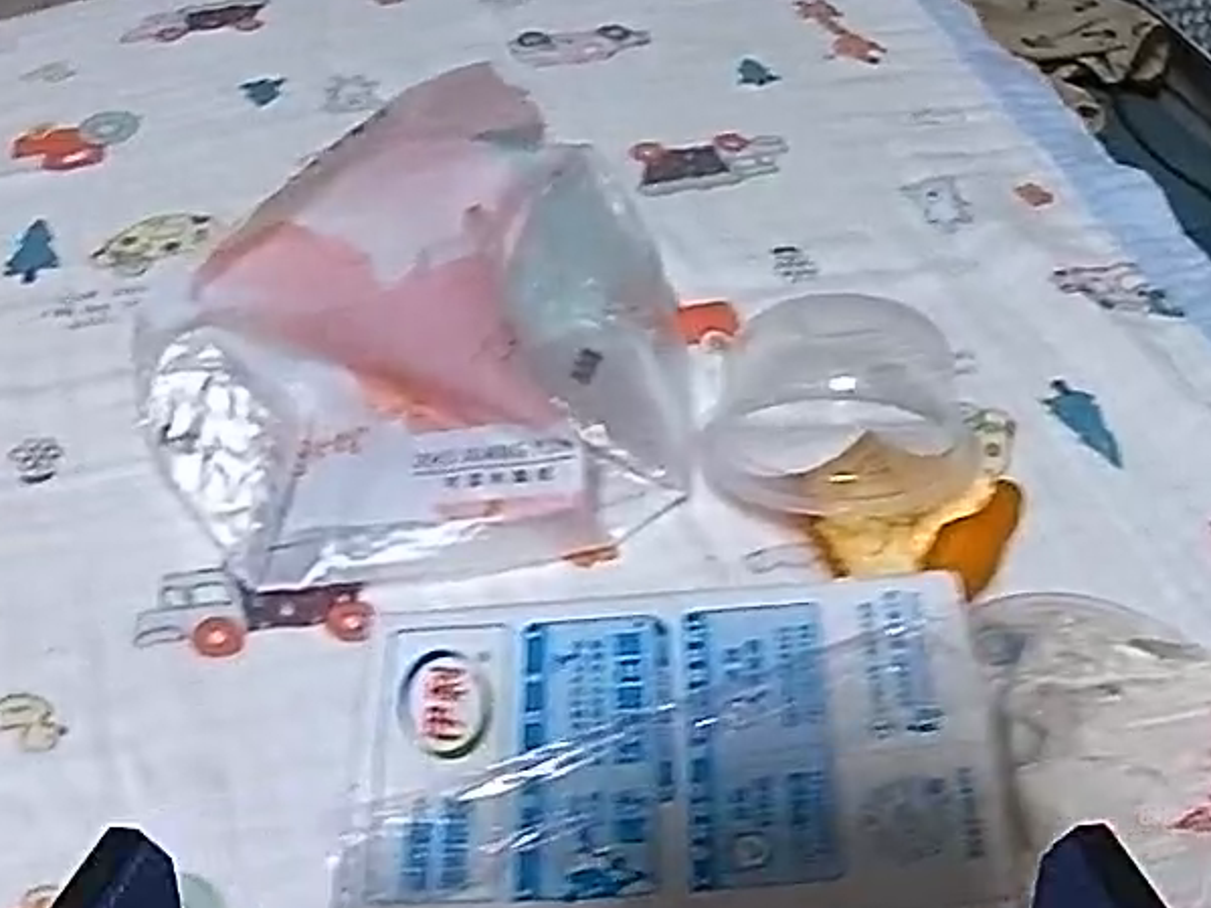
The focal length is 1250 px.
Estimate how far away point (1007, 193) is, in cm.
39.6
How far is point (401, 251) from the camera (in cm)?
26.8
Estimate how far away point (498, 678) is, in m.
0.211
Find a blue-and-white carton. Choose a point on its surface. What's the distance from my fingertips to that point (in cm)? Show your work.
Where the fingertips would meet: pixel (595, 837), depth: about 13.1 cm
Blue-and-white carton: pixel (674, 785), depth: about 19.4 cm
Forward = object depth - fingertip depth = 19.4 - 13.1 = 6.3 cm
Right of the fingertips: about 1.2 cm
Down from the fingertips: about 0.8 cm
Distance = sqrt(forward^2 + right^2 + down^2) = sqrt(6.3^2 + 1.2^2 + 0.8^2) = 6.5 cm
